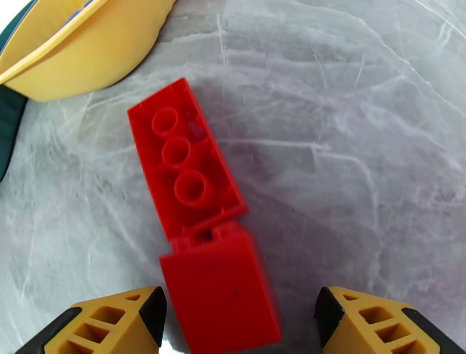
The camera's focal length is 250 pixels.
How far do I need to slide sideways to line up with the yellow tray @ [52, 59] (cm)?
left: 10.0 centimetres
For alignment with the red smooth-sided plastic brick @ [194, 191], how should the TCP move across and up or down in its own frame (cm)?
left: 1.9 centimetres / up: 3.7 centimetres
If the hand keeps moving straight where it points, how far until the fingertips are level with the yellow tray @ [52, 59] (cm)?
~4.7 centimetres
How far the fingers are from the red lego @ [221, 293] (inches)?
~1.0 inches
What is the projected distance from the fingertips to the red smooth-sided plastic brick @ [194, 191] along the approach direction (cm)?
~2.4 centimetres
